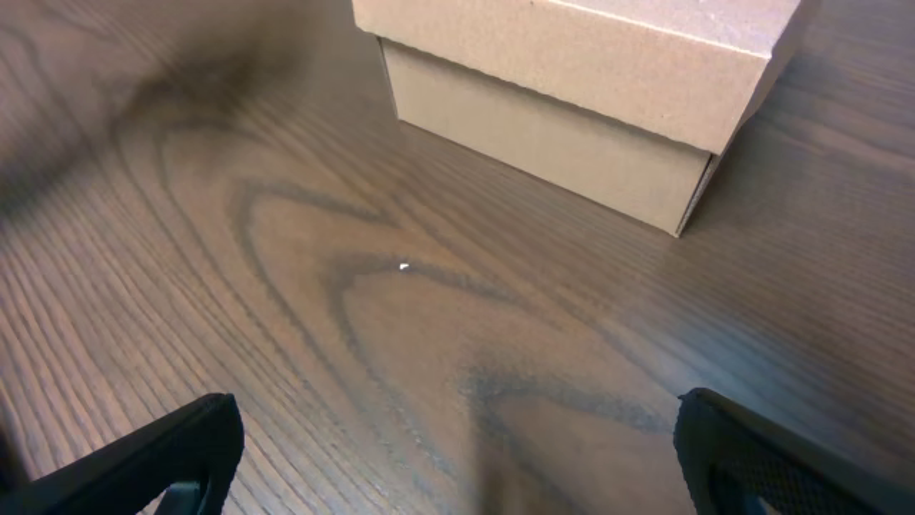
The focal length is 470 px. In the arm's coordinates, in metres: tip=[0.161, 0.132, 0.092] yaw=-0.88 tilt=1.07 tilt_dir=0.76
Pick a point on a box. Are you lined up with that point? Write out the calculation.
Box: at (602, 92)
Where the gripper would land, going straight down: (485, 505)
Offset right in the picture ≈ 0.058 m
Offset up in the picture ≈ 0.139 m
Picture right, in the arm's axes = (cos(yaw), sin(yaw)) = (cos(-0.88), sin(-0.88)) = (0.637, -0.771)
Picture up, in the arm's axes = (-sin(yaw), cos(yaw)) = (0.771, 0.637)
Move = offset right × picture right + offset up × picture up = 0.058 × (0.637, -0.771) + 0.139 × (0.771, 0.637) = (0.144, 0.044) m
Target = tip + move = (0.161, 0.132) + (0.144, 0.044) = (0.305, 0.176) m
Distance to move = √(0.144² + 0.044²) = 0.151 m
Lined up (within 0.02 m)? 0.151 ≥ 0.02, so no
